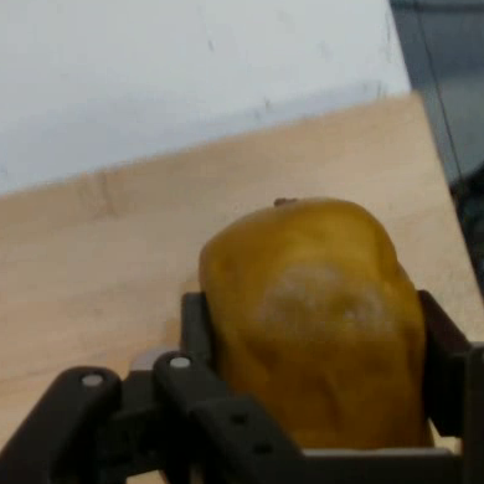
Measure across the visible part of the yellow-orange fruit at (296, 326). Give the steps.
Physical size ≈ 4.5 cm
Opposite edges: (215, 332), (423, 317)
Size in pixels = √((423 − 215)² + (332 − 317)²) = 209 px
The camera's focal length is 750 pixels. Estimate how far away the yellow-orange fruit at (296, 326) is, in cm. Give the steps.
Distance = focal length × physical size / size in pixels = 750 × 4.5 / 209 = 16.1 cm
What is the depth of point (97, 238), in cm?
29.1
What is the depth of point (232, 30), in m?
0.321
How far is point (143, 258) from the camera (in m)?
0.288
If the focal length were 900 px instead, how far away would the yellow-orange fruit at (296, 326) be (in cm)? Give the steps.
Distance = focal length × physical size / size in pixels = 900 × 4.5 / 209 = 19.4 cm
